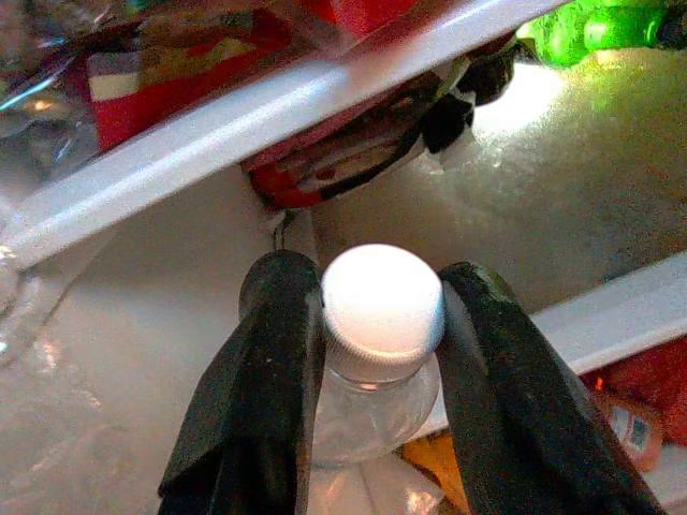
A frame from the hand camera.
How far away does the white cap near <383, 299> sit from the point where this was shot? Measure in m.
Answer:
0.089 metres
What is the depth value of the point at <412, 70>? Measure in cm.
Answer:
13.9 centimetres
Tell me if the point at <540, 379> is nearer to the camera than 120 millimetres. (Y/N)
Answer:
Y
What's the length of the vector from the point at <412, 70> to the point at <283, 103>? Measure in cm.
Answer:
4.3 centimetres
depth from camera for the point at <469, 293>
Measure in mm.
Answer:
81 millimetres
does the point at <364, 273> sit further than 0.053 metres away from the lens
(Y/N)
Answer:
Y
